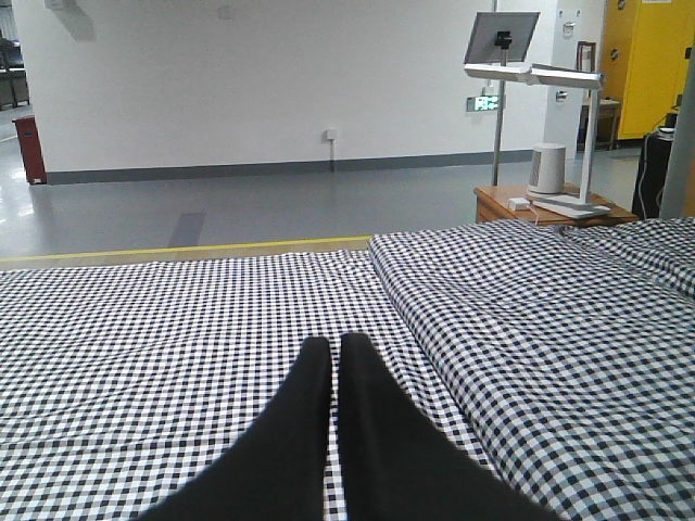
From this vantage point, how far off is pixel (342, 284) in centimetres? Round it. 128
Estimate depth: pixel (346, 26). Report lengths in centimetres. Round it. 427
Along the viewing direction, how far away is pixel (340, 66) in centimetres? Round it. 438
does the camera sit more than 270 centimeters from pixel (558, 213) No
